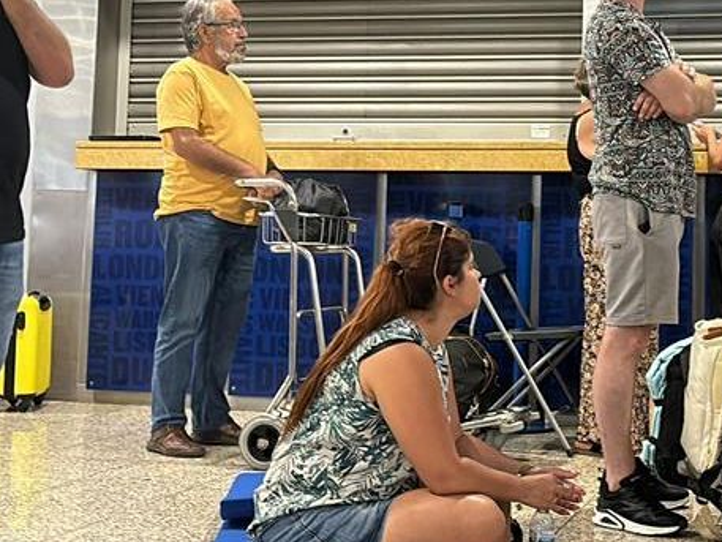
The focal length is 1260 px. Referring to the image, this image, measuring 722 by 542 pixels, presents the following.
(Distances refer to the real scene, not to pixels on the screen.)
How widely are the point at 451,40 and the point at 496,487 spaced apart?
4.14m

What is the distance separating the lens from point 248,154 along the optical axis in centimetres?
483

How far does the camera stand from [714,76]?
19.7 ft

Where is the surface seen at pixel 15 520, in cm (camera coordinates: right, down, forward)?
(-94, 68, 355)

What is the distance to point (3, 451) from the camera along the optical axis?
4.73 meters

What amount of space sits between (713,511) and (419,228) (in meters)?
1.36

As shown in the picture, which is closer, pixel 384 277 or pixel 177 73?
pixel 384 277

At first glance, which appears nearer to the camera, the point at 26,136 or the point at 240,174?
the point at 26,136

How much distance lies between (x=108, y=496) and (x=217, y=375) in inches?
42.0

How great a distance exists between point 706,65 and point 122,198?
9.56 feet

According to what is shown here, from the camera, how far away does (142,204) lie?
6.16m

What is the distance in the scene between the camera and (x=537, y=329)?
5335 millimetres

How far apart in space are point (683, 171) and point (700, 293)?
1.94 metres

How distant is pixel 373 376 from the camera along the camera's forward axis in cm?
260

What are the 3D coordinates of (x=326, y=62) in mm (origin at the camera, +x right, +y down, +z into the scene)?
(-182, -1097, 6637)

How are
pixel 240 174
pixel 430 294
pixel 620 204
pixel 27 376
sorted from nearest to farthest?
pixel 430 294 < pixel 620 204 < pixel 240 174 < pixel 27 376

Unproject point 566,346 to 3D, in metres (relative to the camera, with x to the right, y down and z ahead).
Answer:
(0.86, 0.32, 5.26)

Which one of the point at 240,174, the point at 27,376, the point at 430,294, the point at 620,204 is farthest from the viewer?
the point at 27,376

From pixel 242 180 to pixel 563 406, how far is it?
191 cm

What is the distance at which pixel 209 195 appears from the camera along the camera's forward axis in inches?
185

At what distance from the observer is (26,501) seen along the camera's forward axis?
3.80 m

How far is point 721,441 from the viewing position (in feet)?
10.7
